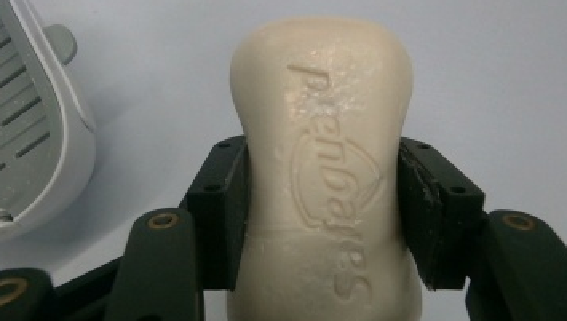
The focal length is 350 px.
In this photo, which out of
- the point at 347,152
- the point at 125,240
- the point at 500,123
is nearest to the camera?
the point at 347,152

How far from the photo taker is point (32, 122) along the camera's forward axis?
0.15 m

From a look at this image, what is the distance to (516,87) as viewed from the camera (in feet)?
0.69

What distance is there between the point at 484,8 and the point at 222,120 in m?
0.18

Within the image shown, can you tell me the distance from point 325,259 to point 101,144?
161mm

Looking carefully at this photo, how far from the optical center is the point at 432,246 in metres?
0.07

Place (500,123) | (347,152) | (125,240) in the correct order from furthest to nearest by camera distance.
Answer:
(500,123), (125,240), (347,152)

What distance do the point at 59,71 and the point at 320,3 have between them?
0.15 meters

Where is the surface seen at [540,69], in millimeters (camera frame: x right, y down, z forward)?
(163, -58, 213)

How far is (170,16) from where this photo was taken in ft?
0.69

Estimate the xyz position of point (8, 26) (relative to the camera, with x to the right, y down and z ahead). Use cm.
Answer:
(-11.1, -5.4, 14.5)

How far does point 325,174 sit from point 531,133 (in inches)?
7.47

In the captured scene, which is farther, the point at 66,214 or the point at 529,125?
the point at 529,125

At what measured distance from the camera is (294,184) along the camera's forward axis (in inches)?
2.96

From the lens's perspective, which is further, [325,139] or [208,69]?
[208,69]

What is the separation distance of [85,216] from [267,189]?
14.2cm

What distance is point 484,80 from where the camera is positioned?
209 millimetres

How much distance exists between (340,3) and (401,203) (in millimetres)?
174

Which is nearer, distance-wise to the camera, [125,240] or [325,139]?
[325,139]

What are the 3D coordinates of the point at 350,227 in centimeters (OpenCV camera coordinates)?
(1.4, 1.4, 7.3)

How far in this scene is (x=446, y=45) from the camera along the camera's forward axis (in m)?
0.21

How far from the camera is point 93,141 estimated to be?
157 mm

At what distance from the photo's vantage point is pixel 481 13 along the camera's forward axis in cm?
22.1
